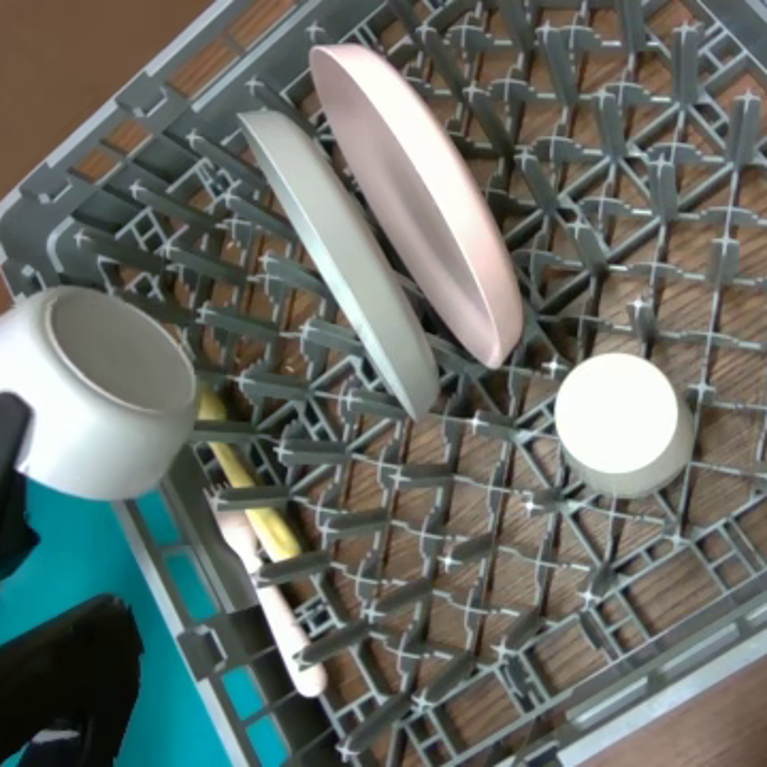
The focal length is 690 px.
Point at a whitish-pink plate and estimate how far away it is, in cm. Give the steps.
Position in the image: (408, 167)
Edge pixels: (333, 46), (513, 345)
Size in pixels = √((513 - 333)² + (345 - 46)²) = 349 px
Actual size ≈ 15.5 cm
Distance from the camera = focal length · actual size / size in pixels = 690 · 15.5 / 349 = 30.6 cm
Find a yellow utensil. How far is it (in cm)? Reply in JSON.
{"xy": [275, 533], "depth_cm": 45.3}
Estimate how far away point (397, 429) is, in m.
0.46
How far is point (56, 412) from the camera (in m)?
0.31
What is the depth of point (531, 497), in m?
0.39
